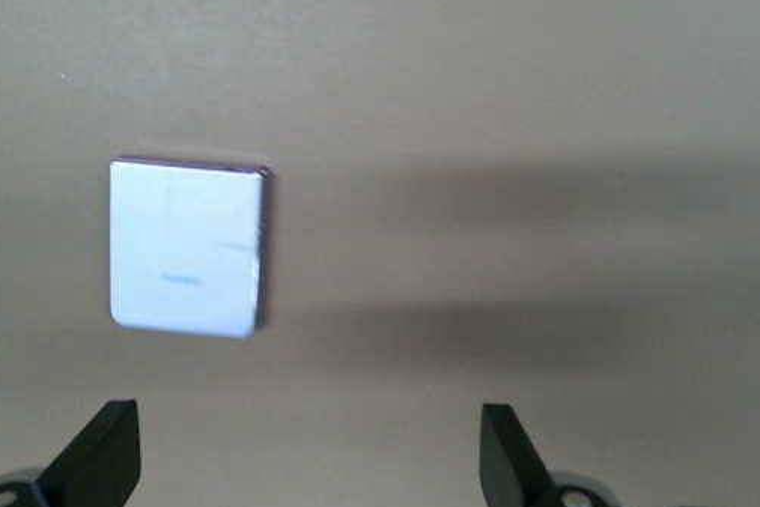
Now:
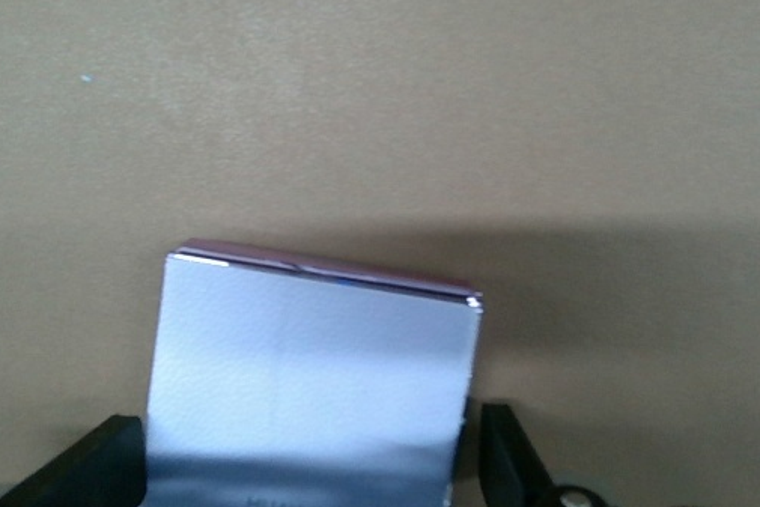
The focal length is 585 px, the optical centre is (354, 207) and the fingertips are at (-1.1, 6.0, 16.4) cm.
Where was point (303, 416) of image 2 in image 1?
[183, 235]
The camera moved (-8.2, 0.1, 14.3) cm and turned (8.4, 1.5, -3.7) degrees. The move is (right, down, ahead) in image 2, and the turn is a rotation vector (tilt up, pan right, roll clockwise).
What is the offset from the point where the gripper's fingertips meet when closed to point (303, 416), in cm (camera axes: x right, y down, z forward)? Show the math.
In image 1: (183, 235)
Lens distortion: small
Corrected for the turn = (183, 235) rotated by (-8.4, -1.5, 3.7) degrees = (159, 311)
Shift in x = 159 - 303 = -144 px
Pixels from centre = 159 - 354 = -195 px
Depth = (focal length * move right - pixels from centre * move ahead) / shift = (585 * (-8.2) - (-195) * 14.3) / (-144) = (-4797 - (-2788.5)) / (-144) = -2008.5 / (-144) = 13.9 cm
Right of the camera = (x - centre x) * depth / focal length = (303 - 354) * 13.9 / 585 = -1.2 cm
Down from the camera = (y - centre y) * depth / focal length = (416 - 207) * 13.9 / 585 = 5.0 cm
From the fingertips = (right, down, depth) - fingertips = (-1.2, 5.0, 13.9) - (-1.1, 6.0, 16.4) = (-0.1, -1.0, -2.5) cm
Between the fingers? maybe
